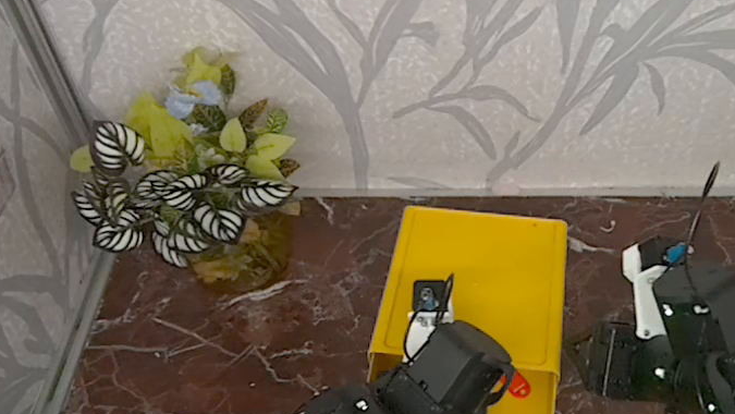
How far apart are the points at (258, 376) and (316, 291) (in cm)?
15.1
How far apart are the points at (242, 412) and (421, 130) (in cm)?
47.8
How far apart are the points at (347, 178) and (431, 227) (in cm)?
40.1
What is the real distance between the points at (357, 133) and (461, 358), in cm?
65.8
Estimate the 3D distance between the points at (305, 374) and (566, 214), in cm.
46.2
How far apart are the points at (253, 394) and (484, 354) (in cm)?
49.1
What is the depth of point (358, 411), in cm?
58.4
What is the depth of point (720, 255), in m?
1.164
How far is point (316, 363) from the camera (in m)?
1.048
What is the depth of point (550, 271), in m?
0.850
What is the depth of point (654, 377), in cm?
66.7
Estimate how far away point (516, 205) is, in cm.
122.9
